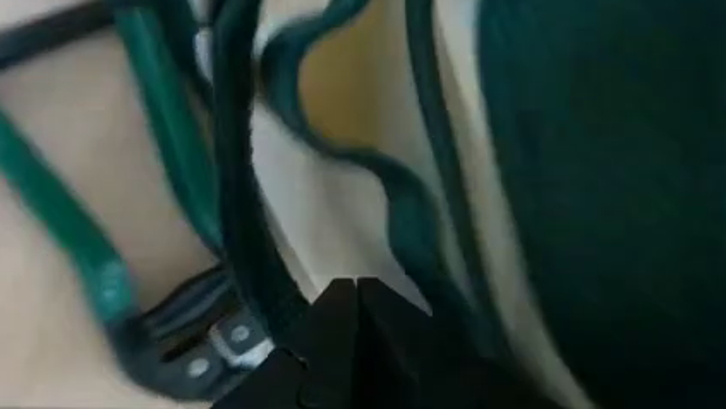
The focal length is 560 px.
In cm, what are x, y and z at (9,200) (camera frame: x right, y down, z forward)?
(-8.6, -0.1, 12.5)

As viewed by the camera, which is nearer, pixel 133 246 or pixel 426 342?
pixel 426 342

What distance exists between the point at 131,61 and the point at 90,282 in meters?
0.06

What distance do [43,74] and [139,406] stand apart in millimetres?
90

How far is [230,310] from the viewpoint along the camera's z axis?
15.3 cm

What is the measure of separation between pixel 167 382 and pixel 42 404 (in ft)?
0.10

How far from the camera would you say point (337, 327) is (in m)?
0.08

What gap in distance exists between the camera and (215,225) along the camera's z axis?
15.1 cm

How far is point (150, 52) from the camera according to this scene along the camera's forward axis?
144 millimetres

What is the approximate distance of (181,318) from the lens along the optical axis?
0.474 ft

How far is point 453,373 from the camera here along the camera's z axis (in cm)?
6.9

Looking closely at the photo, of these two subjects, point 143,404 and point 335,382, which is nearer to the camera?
point 335,382

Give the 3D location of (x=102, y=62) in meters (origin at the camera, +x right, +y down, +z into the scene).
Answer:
(-0.070, -0.038, 0.141)

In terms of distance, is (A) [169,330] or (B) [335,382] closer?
(B) [335,382]

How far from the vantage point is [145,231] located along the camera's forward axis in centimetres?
14.6

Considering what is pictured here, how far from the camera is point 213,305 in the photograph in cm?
15.0

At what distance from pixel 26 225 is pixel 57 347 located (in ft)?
0.10
